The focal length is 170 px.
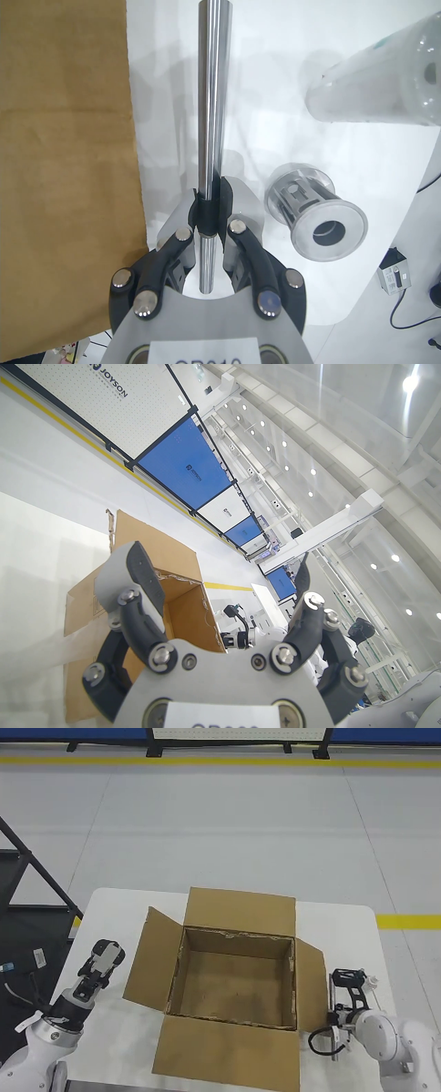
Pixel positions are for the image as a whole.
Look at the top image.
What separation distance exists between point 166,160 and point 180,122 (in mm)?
41

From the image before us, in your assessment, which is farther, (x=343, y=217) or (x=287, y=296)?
(x=343, y=217)

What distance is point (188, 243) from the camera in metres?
0.08

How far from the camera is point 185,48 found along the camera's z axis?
0.13 meters

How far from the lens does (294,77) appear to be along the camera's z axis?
12.8 centimetres

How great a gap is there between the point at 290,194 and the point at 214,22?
12.4cm

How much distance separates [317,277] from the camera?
194 millimetres

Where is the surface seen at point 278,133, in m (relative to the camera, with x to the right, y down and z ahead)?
(0.055, -0.042, 0.145)

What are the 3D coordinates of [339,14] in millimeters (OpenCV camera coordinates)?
(91, -124, 107)

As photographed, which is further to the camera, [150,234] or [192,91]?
[150,234]

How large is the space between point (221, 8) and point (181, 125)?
0.10 meters

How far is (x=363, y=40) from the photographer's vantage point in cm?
11.1

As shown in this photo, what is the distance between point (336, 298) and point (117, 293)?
25.8cm

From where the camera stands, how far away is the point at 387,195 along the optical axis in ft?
0.49

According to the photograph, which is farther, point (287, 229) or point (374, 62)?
point (287, 229)

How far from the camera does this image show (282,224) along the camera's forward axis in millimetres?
177

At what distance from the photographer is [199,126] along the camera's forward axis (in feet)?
0.32

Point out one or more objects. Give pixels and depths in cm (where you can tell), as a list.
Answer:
- polished steel rod (209,103): 9.0 cm
- large translucent cylinder (371,86): 6.6 cm
- clear plastic spool (316,220)
